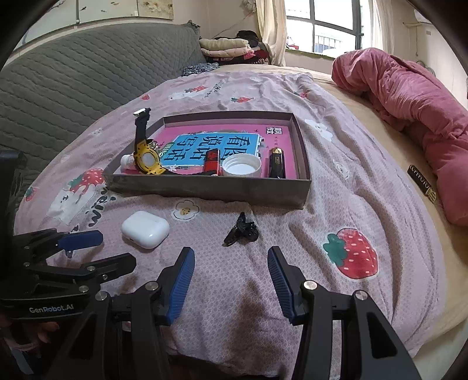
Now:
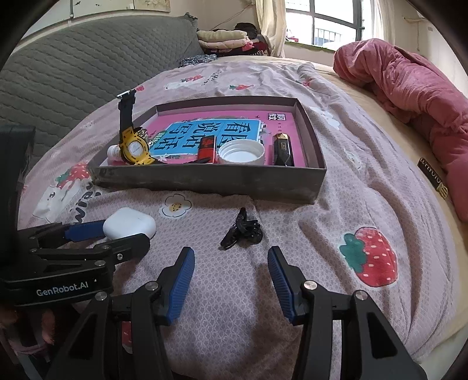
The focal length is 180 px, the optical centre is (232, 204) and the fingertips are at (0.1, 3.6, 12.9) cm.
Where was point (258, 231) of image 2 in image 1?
[255, 231]
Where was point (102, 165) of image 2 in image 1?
[116, 173]
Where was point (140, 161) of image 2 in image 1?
[153, 171]
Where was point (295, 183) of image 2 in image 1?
[286, 192]
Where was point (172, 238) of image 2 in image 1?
[184, 236]
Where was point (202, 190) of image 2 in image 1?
[208, 197]
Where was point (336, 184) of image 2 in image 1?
[322, 192]
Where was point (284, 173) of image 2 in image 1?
[277, 184]
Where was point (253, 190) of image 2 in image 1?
[251, 197]
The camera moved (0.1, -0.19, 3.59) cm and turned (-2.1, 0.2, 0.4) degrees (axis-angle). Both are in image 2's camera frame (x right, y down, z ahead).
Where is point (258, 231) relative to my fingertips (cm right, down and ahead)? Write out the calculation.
In image 1: (255, 231)
Lens distortion: small
Corrected for the turn = (255, 231) rotated by (2.1, -0.2, -0.4) degrees = (254, 224)
Parallax in y = 224 − 231 = -7 px, too small to triangulate
Depth ≈ 14.8 cm
Right of the camera = (x − centre x) × depth ÷ focal length = (258 − 232) × 14.8 ÷ 180 = 2.1 cm
Down from the camera = (y − centre y) × depth ÷ focal length = (231 − 204) × 14.8 ÷ 180 = 2.2 cm
Offset = (right, down, depth) − fingertips = (2.1, 2.2, 14.8) − (0.1, 3.6, 12.9) = (2.0, -1.4, 1.9) cm
Is that point where the fingertips would close? no
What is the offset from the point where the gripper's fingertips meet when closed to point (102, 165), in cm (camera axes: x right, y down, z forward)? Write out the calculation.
In image 1: (116, 173)
Lens distortion: too large to triangulate
Depth ≈ 22.6 cm
Right of the camera ≈ -20.8 cm
Down from the camera ≈ -6.2 cm
Offset = (right, down, depth) − fingertips = (-20.8, -6.2, 22.6) − (0.1, 3.6, 12.9) = (-20.9, -9.8, 9.7) cm
Is that point where the fingertips would close? no
